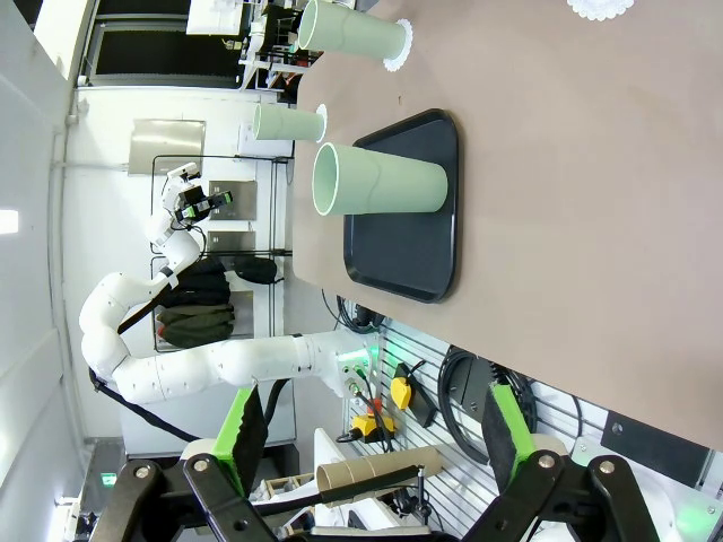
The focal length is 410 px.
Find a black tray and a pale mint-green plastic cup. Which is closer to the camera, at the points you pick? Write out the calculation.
Black tray: at (398, 253), depth ≈ 63.7 cm
Pale mint-green plastic cup: at (357, 181), depth ≈ 44.9 cm
Compare the depths: 44.9 < 63.7
Closer: pale mint-green plastic cup
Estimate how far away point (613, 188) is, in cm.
30.0
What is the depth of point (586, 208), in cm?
32.8
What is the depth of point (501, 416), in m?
0.11
